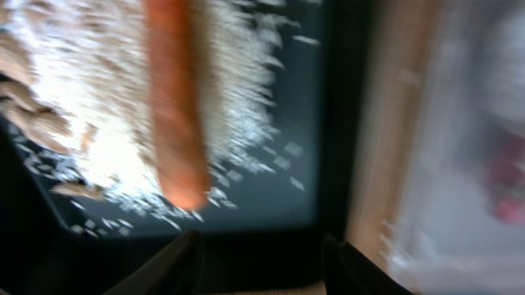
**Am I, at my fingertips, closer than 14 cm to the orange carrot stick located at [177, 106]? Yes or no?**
Yes

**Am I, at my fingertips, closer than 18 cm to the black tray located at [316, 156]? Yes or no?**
Yes

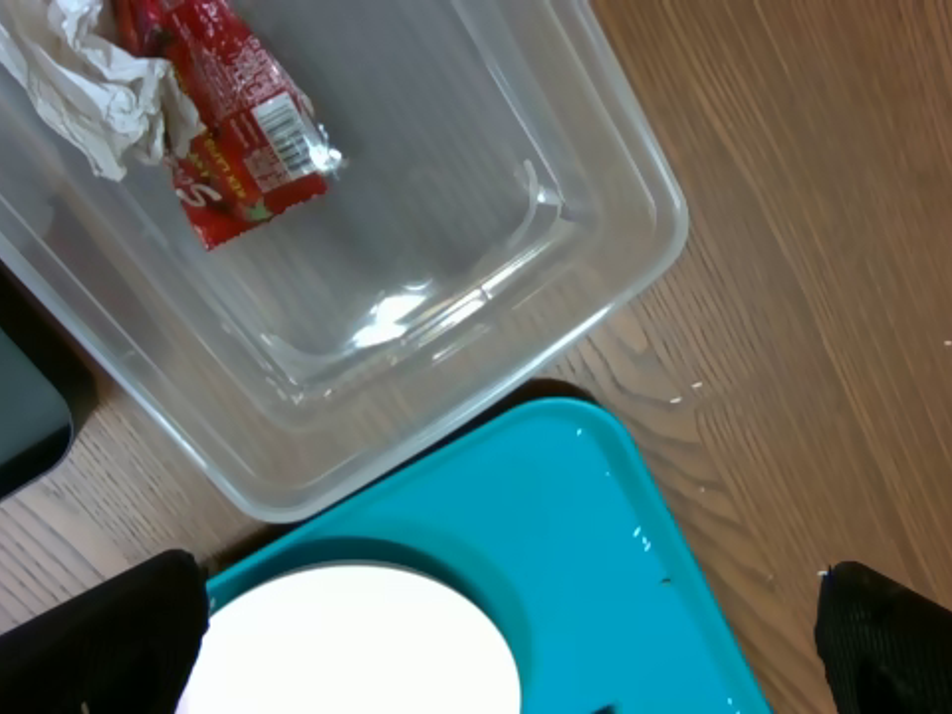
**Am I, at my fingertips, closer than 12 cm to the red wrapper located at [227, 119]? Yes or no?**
No

